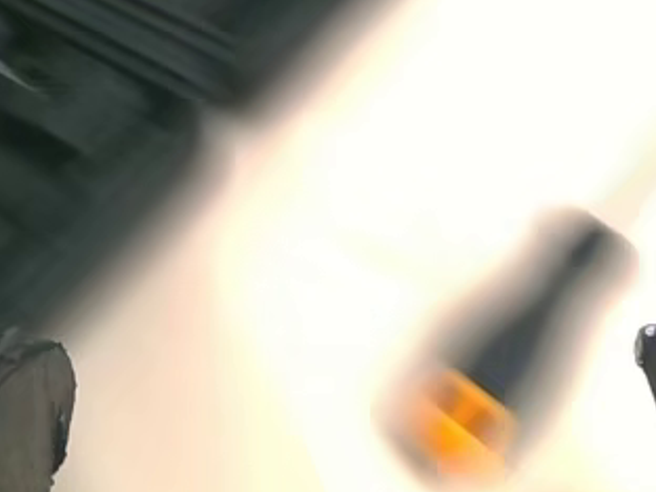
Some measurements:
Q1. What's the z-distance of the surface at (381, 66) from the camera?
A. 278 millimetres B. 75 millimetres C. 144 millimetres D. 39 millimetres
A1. A

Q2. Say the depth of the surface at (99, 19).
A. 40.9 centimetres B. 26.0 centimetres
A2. B

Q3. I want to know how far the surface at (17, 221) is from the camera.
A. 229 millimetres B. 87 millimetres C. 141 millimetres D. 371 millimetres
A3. A

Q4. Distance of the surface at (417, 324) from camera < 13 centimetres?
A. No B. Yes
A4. A

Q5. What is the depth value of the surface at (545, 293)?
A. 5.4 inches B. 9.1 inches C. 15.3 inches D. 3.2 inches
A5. B

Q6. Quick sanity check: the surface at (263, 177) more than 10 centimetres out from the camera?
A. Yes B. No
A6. A

